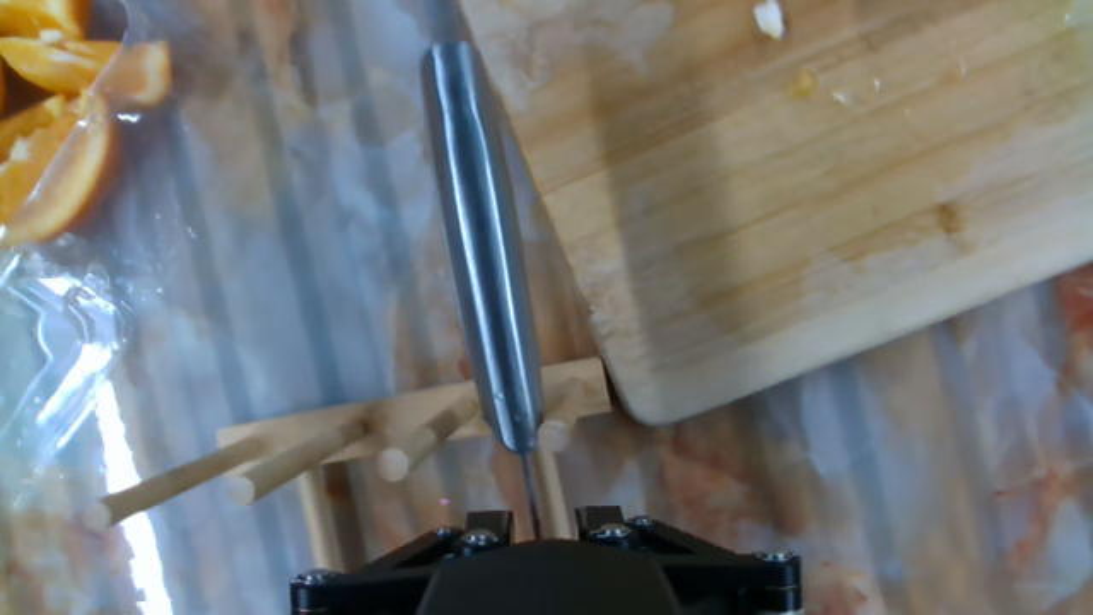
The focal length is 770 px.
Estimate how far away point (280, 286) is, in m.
0.319
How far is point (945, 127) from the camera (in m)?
0.275
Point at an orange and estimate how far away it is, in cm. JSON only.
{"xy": [62, 159], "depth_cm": 29.7}
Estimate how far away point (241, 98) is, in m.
0.317
